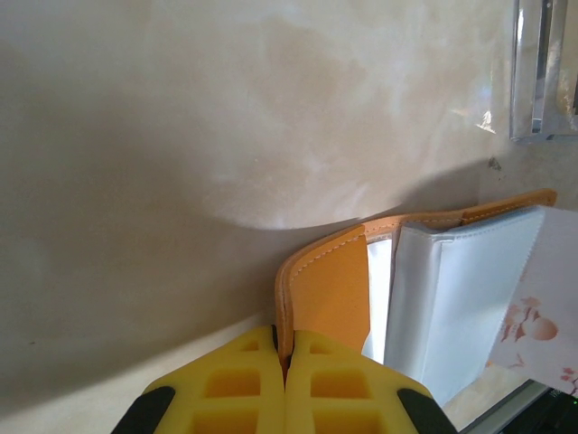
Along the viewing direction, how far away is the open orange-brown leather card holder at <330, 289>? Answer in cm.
It's roughly 10.9 cm from the lens.
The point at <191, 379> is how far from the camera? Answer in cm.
Approximately 6.6 cm.
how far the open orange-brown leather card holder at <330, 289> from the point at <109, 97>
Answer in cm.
approx 7.7 cm
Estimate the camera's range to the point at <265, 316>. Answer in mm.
The camera is 109 mm from the point at <265, 316>.
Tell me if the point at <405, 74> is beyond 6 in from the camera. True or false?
false
